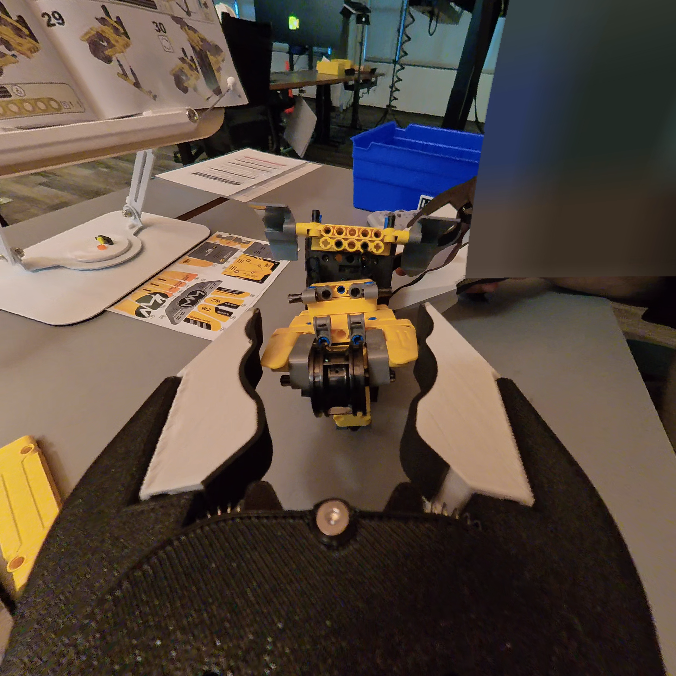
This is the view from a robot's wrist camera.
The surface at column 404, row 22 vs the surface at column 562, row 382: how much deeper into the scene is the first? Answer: Approximately 3790mm
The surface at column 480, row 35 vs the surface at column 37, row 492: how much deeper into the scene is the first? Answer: Approximately 1012mm
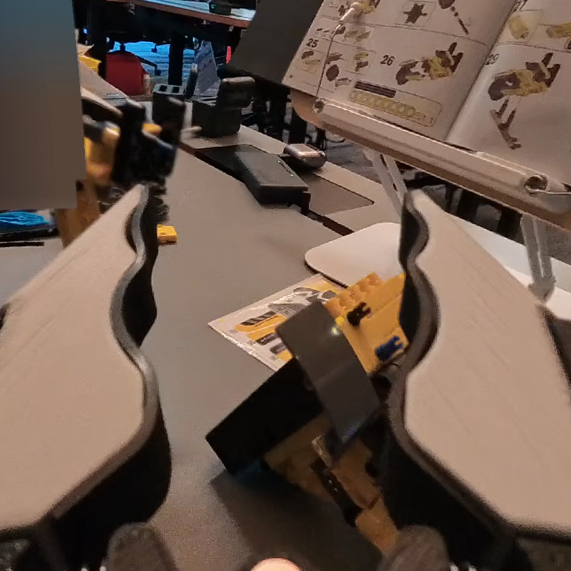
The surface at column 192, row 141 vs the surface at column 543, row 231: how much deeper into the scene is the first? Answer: Approximately 388mm
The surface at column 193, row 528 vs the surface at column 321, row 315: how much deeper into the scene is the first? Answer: Approximately 61mm
